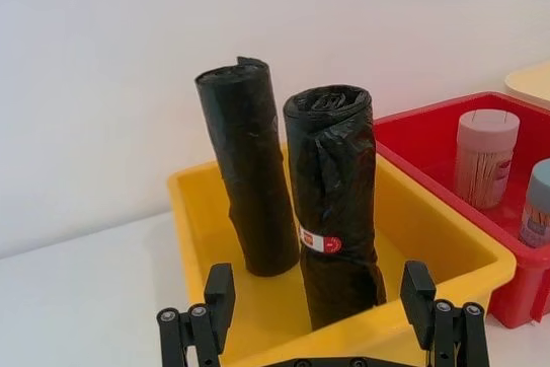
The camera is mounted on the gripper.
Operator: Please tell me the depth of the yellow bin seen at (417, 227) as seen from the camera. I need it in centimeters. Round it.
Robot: 29
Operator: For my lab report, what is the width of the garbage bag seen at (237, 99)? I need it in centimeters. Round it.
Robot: 4
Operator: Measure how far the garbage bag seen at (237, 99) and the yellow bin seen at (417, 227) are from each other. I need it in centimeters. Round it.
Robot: 15
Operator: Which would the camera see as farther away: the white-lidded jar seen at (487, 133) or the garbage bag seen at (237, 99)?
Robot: white-lidded jar
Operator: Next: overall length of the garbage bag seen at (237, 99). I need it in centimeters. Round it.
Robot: 16
